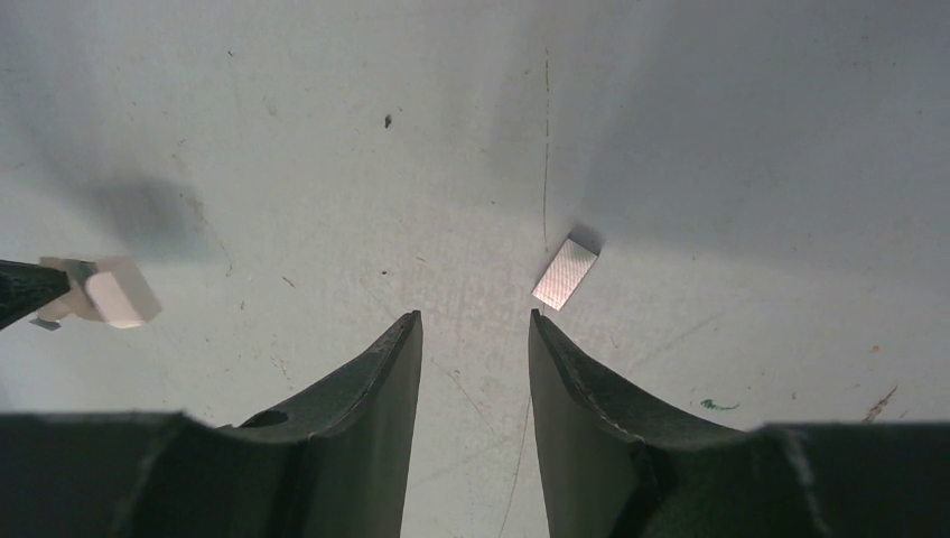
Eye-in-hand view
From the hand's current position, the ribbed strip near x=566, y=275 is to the right.
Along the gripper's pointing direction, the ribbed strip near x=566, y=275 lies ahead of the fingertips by 2.5 centimetres.
